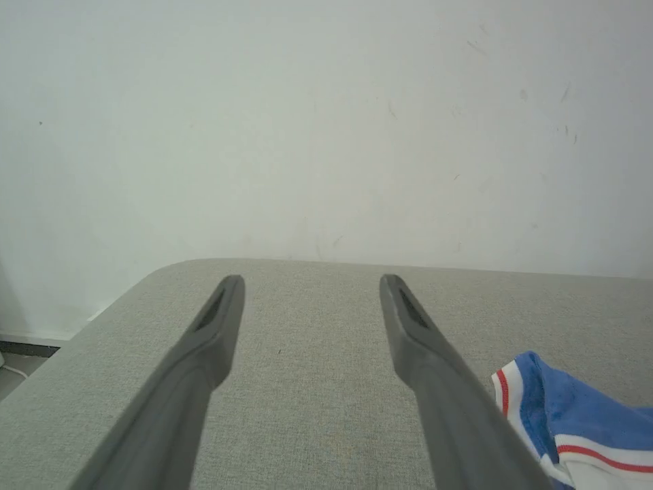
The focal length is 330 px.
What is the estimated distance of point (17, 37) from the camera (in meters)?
0.540

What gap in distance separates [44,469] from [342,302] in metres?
0.302

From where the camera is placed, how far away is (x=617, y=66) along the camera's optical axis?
47.9 cm

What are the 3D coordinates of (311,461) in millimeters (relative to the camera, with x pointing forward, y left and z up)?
(234, 10, -150)

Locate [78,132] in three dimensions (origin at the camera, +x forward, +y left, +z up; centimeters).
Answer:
(61.2, 46.5, 21.1)

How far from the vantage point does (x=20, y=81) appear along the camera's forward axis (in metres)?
0.576

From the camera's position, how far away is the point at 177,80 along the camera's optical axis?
55.5 cm

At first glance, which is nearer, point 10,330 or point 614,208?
point 614,208

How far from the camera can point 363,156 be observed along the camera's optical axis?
1.905 ft

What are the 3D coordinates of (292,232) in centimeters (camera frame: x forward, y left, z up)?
(66.7, 6.8, 2.5)

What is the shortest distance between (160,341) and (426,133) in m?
0.485

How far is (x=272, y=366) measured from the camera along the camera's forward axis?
31.2 centimetres

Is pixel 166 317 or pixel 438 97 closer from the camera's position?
pixel 166 317

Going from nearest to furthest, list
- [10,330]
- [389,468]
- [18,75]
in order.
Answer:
[389,468] < [18,75] < [10,330]

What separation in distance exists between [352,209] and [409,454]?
1.466 feet

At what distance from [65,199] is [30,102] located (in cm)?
19.0

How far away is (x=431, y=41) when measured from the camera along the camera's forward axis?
491 mm

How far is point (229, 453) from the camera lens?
0.241 meters

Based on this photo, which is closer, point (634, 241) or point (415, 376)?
point (415, 376)

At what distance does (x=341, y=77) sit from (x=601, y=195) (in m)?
0.489

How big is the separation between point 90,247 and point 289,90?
562mm

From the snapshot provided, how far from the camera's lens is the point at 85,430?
0.879 ft

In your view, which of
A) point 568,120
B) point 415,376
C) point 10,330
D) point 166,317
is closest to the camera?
point 415,376
